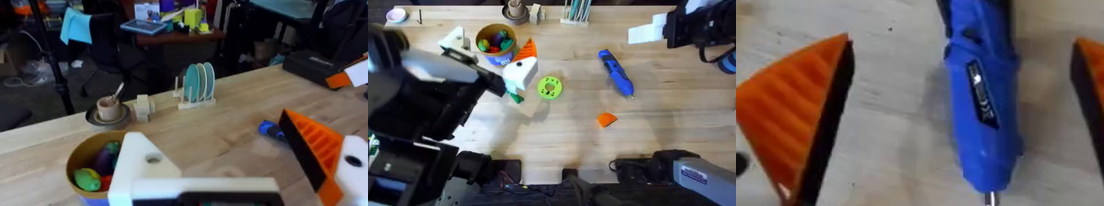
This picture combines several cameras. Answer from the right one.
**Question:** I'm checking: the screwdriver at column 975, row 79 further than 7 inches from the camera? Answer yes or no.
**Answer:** yes

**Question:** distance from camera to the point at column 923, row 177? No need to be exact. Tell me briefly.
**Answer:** Measured from the camera, the point at column 923, row 177 is 16 inches away.

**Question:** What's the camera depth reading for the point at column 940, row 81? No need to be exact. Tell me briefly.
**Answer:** Along the camera's viewing axis, the point at column 940, row 81 is 16 inches out.

